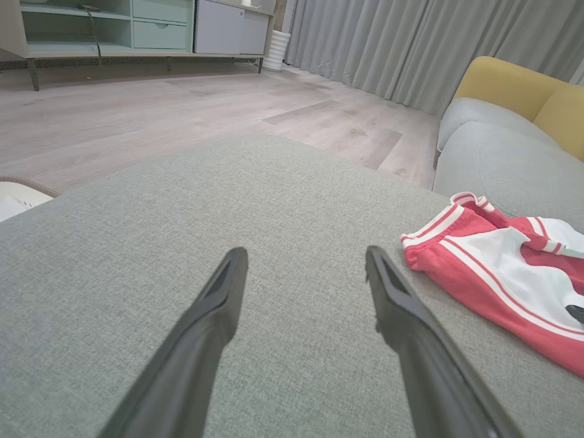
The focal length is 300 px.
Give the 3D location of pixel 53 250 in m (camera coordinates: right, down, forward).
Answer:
(-0.172, 0.023, 0.216)

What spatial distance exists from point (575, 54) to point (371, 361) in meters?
3.933

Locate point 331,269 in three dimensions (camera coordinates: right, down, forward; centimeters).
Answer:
(3.2, 4.0, 23.7)

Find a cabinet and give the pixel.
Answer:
(98, 30)

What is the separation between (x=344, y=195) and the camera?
1.131ft

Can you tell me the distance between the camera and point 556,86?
208.6cm

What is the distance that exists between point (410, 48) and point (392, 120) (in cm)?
125.3

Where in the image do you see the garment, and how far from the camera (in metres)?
(517,274), 0.238 metres

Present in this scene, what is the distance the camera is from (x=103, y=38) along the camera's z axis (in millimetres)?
1641

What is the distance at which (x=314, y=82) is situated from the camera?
320.0 centimetres

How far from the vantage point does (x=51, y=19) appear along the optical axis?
1.426 meters

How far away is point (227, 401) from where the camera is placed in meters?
0.154

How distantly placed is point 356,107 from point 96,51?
1947 millimetres

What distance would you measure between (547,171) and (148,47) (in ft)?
6.617

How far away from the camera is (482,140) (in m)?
1.021

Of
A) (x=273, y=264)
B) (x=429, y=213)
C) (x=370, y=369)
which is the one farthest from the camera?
(x=429, y=213)

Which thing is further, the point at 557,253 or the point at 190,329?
the point at 557,253

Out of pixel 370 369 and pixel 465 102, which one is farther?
pixel 465 102

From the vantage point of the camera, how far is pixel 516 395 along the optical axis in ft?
0.569
